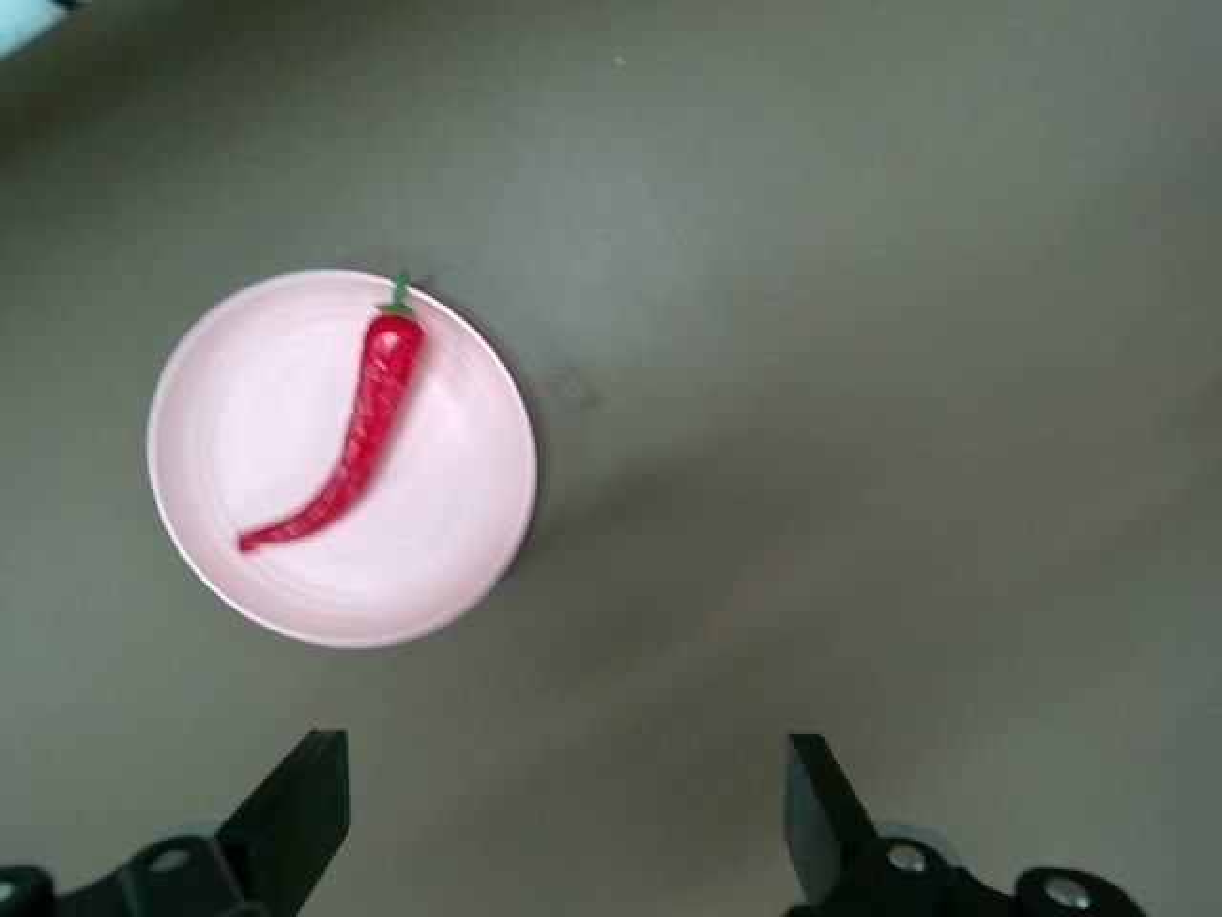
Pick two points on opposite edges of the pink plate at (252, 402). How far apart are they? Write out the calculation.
Real span ≈ 20.1 cm
Edge pixels: (202, 319), (480, 597)
Apparent span = √((480 − 202)² + (597 − 319)²) = 393 px
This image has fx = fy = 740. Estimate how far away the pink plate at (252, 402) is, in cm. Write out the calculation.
Depth = focal length × real span / apparent span = 740 × 20.1 / 393 = 37.8 cm
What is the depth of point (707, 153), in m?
0.39
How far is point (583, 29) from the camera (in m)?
0.38
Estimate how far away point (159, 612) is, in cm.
42.0
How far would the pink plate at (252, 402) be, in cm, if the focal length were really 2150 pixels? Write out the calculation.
Depth = focal length × real span / apparent span = 2150 × 20.1 / 393 = 110.0 cm
